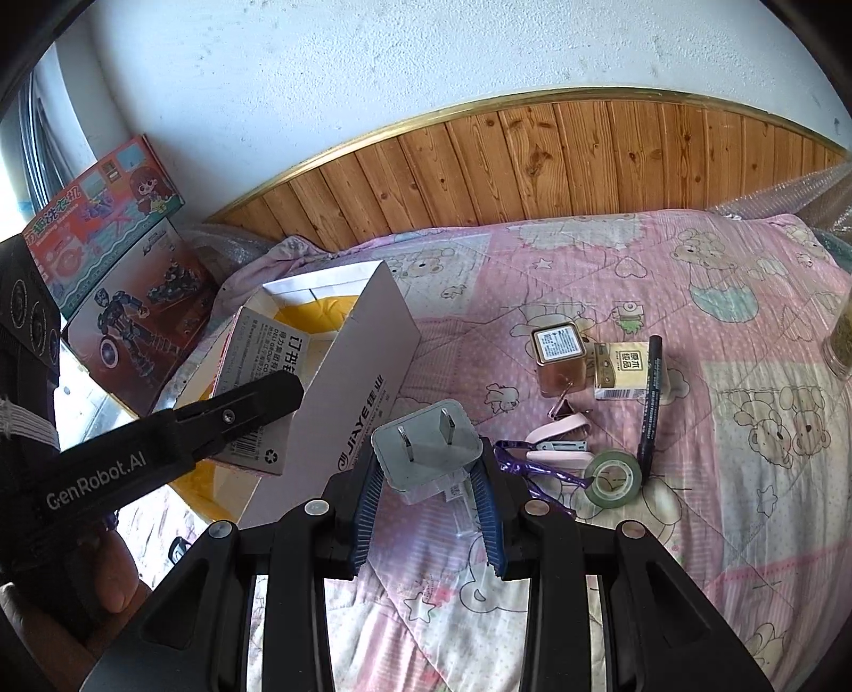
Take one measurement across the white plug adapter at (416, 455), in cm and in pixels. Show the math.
True span ≈ 3.3 cm
Edges: (382, 471), (475, 430)
Span in pixels = √((475 - 382)² + (471 - 430)²) = 102 px
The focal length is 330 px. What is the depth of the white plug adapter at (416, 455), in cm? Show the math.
Distance = focal length × true span / span in pixels = 330 × 3.3 / 102 = 10.7 cm
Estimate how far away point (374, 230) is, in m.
0.657
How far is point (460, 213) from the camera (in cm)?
57.9
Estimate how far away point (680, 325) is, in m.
0.289
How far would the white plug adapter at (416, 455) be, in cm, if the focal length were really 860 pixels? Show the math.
Distance = focal length × true span / span in pixels = 860 × 3.3 / 102 = 27.8 cm
